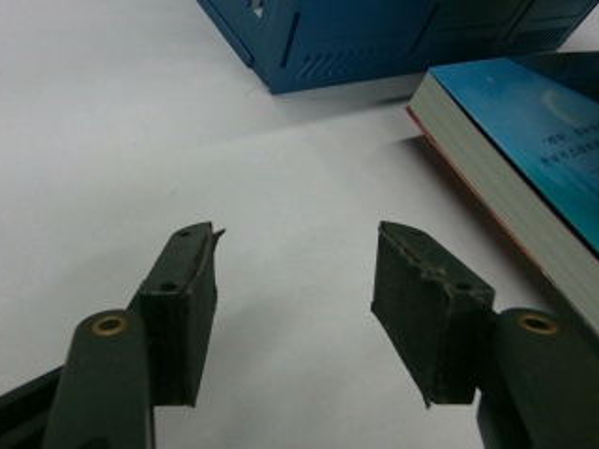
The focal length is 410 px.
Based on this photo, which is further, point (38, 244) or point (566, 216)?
point (566, 216)

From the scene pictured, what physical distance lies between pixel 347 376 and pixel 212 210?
7.4 cm

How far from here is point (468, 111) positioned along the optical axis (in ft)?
0.537

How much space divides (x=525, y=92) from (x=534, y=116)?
0.016 meters

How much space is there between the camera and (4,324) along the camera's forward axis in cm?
10.6

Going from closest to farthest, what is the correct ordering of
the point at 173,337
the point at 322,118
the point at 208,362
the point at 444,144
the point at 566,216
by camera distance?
1. the point at 173,337
2. the point at 208,362
3. the point at 566,216
4. the point at 444,144
5. the point at 322,118

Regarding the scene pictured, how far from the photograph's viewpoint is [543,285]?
175 millimetres

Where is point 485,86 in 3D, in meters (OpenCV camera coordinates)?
(0.077, -0.058, 0.176)

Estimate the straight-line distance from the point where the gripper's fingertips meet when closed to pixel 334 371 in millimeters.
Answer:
42

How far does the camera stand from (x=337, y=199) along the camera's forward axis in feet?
0.557

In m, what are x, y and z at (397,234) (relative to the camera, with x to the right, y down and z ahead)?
(0.022, 0.002, 0.094)

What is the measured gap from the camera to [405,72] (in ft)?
0.784

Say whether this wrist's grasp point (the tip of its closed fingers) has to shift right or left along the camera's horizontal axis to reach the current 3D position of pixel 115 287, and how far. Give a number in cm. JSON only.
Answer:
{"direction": "left", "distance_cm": 5.6}

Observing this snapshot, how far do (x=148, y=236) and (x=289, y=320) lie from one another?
5.5cm

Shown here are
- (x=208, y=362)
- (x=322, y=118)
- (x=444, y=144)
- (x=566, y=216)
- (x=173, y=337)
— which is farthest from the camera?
(x=322, y=118)

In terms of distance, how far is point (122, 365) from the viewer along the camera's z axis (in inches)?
2.19

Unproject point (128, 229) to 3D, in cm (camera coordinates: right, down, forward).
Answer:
(-5.8, 0.2, 13.4)

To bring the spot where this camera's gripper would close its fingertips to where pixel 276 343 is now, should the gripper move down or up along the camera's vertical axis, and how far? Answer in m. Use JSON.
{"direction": "down", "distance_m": 0.030}

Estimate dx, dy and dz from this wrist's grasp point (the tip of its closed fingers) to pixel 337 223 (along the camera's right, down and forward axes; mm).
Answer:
(15, -8, 48)

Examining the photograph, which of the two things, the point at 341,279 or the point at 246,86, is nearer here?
the point at 341,279

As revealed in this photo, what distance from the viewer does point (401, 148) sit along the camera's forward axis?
201mm

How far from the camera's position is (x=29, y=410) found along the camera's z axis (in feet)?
0.186

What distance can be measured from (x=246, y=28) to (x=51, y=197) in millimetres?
125

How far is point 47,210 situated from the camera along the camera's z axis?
0.423 ft

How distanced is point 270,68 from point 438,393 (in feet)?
0.517

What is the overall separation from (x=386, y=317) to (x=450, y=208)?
0.107m

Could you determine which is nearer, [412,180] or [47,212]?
[47,212]
